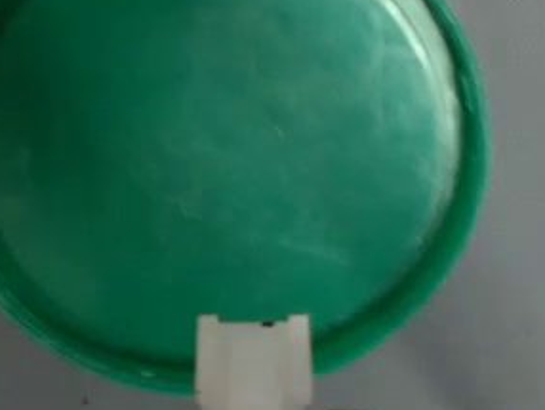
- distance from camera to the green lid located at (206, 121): 18.4 centimeters
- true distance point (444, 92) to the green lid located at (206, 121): 3.8 centimeters
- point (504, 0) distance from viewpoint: 18.1 centimeters
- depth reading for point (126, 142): 18.5 centimeters
